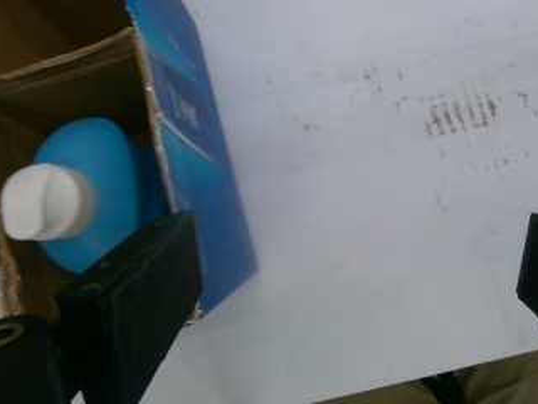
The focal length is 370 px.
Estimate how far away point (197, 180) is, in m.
0.23
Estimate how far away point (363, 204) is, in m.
0.35
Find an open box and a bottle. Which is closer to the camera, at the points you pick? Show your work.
Open box: at (189, 127), depth ≈ 23.7 cm
Bottle: at (74, 197), depth ≈ 15.6 cm
Depths: 15.6 < 23.7
Closer to the camera: bottle
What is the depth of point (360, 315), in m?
0.35
